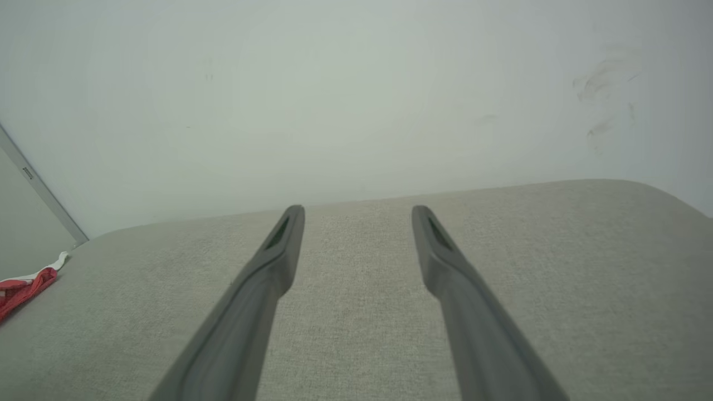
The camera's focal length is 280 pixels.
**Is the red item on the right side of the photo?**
No, it is at the left edge.

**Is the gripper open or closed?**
It's open.

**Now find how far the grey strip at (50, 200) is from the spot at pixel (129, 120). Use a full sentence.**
The real-world distance between the spot at pixel (129, 120) and the grey strip at (50, 200) is approximately 483 mm.

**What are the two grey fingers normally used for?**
They are used for gripping and holding objects.

